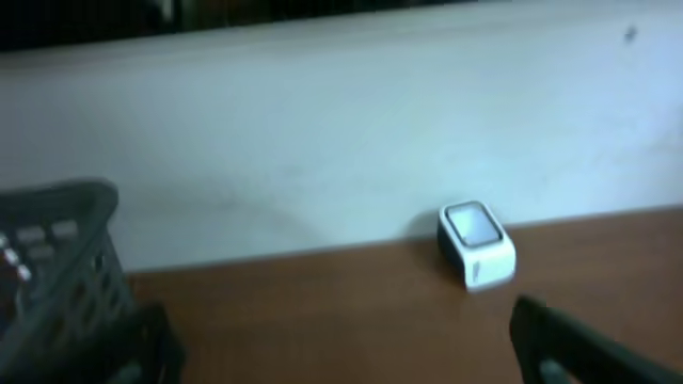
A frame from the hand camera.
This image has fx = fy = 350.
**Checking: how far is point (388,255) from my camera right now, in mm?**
Around 637 millimetres

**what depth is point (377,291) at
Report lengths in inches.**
Around 22.2 inches

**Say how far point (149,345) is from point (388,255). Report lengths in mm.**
Around 572 millimetres

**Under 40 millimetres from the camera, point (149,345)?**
No

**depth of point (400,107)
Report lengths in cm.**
Around 54.8 centimetres

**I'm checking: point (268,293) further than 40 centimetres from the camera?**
Yes

